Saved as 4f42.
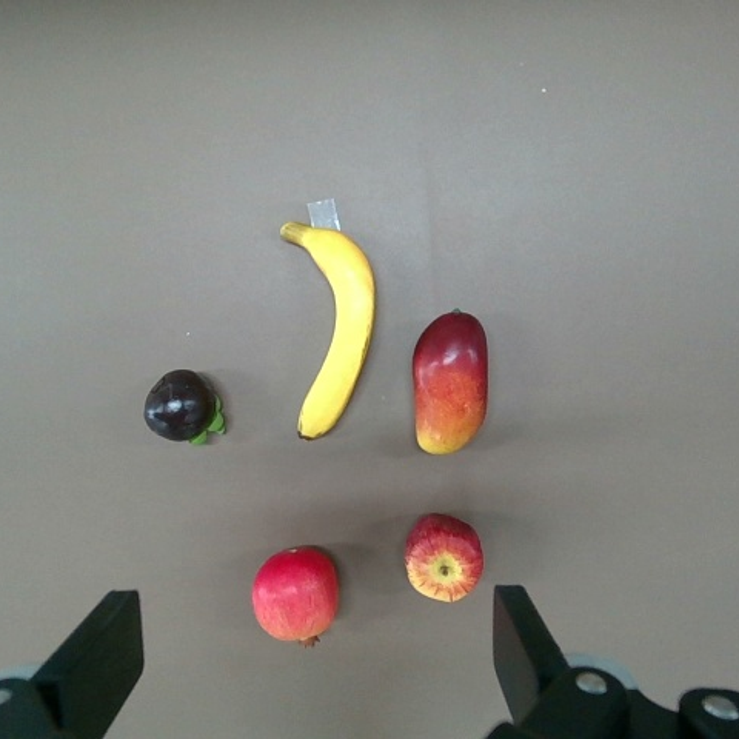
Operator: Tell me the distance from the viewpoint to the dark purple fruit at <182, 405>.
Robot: 50.2 cm
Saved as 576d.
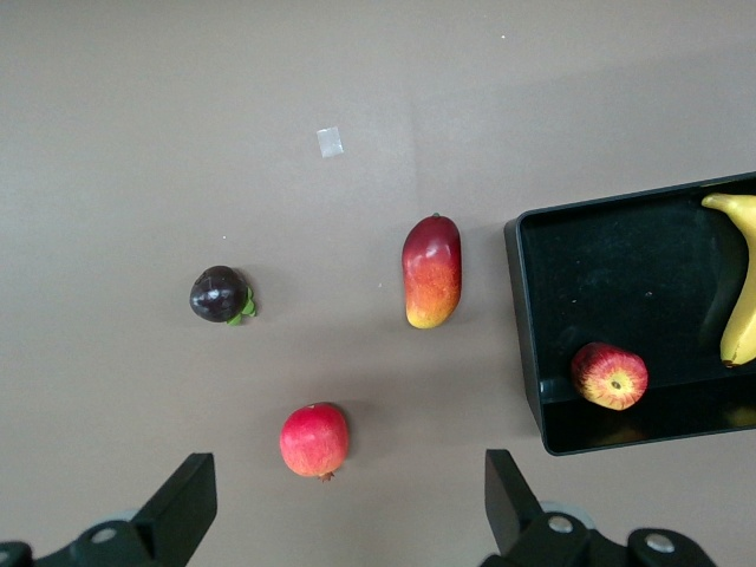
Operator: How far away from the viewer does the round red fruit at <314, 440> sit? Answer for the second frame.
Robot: 49.3 cm
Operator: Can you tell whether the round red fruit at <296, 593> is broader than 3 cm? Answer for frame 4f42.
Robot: yes
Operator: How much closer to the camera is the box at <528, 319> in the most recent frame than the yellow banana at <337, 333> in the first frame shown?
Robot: 6.8 cm
